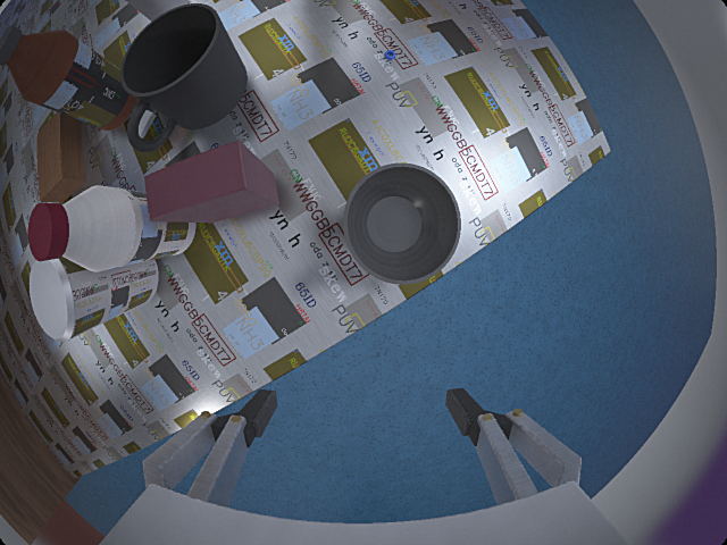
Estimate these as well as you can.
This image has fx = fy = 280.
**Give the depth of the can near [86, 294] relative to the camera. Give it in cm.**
12.3 cm.

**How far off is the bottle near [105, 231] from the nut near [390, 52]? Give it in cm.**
27.9 cm.

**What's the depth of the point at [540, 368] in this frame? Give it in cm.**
126.1 cm.

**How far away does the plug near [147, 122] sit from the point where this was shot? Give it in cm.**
19.2 cm.

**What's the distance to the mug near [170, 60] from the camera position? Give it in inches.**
6.6 in.

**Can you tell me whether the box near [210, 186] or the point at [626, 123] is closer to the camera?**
The box near [210, 186].

